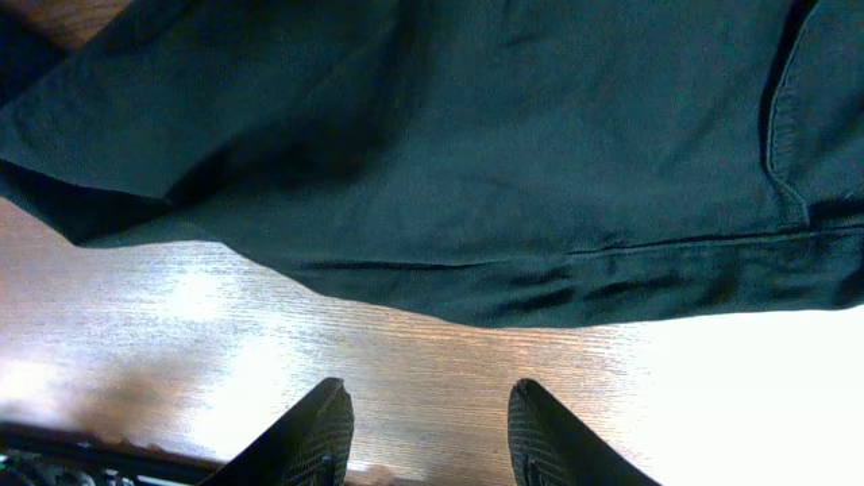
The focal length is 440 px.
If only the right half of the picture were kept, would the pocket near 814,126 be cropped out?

no

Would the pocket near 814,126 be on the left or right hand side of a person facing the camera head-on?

left

